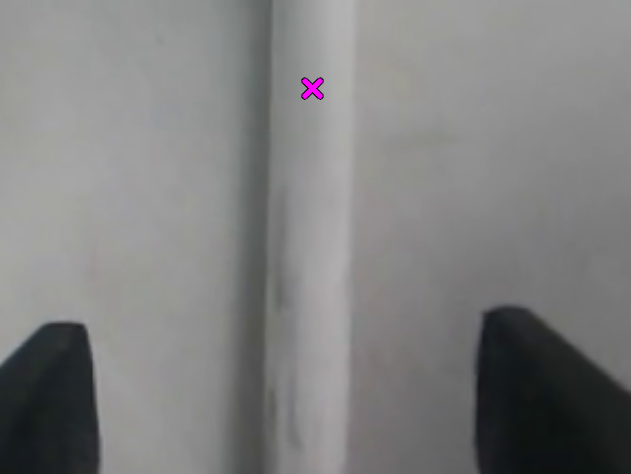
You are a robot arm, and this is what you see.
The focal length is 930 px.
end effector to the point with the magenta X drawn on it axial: 6 cm.
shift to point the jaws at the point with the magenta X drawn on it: Right: 1 cm, then up: 2 cm.
